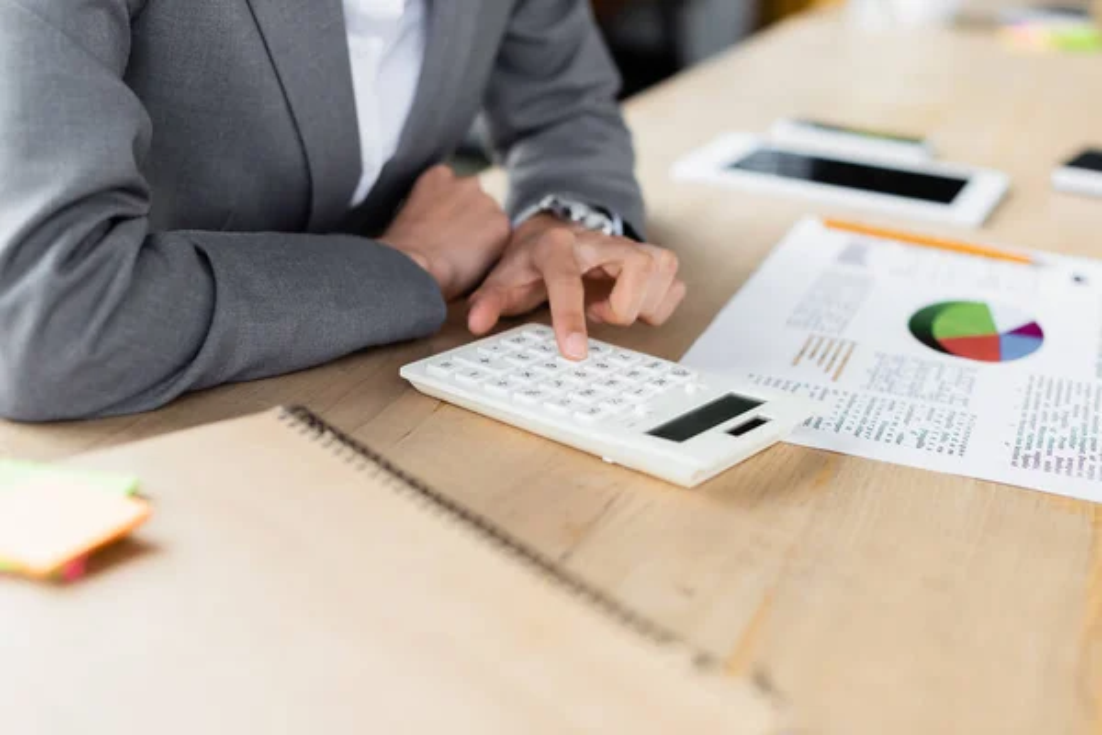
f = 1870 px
Give me the range from the camera to the calculator keypad at (562, 377).
=> 78.5cm
Give the depth of the white calculator at (612, 403) relative to the camera.
=> 76.0cm
Camera distance of the black display screen at (853, 175)?
=> 113.3cm
From where this photo was taken, how far away is the white tablet at (851, 179)?
=> 112.6cm
How far is the spiral binding at (485, 531) from the white tablet at (851, 179)?
=> 51.9cm
What depth does the camera see the spiral binding at (485, 531) at?
=> 68.2cm
How far is the silver watch at (575, 214) from me, looking through this camera?
=> 96.2cm
